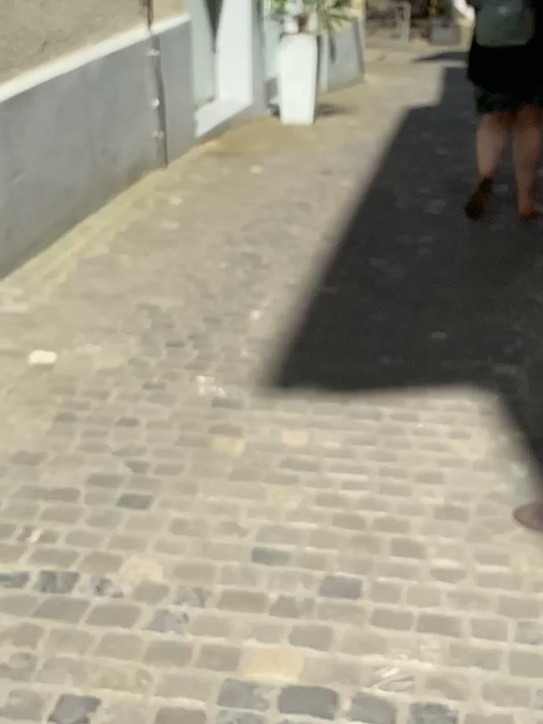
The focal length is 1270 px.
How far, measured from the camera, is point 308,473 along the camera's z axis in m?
3.21

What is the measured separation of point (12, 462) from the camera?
3231 millimetres

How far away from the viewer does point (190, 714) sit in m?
2.24

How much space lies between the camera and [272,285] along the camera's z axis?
4.90 metres

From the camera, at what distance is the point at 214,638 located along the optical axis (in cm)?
247

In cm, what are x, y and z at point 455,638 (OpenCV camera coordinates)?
(36, 53, 248)

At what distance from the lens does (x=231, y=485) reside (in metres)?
3.14

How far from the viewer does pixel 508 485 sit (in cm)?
317

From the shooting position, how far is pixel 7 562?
273cm

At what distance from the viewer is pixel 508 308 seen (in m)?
4.61
